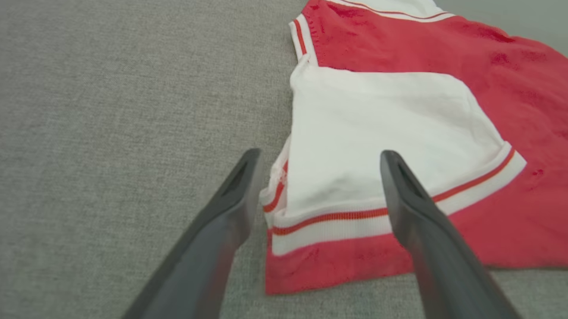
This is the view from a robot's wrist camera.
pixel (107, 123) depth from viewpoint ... 15.5 cm.
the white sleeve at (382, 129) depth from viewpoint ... 16.1 cm.
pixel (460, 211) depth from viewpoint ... 14.1 cm.
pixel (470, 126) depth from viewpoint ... 16.5 cm.
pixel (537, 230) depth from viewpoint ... 14.8 cm.
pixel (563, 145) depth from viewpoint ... 19.3 cm.
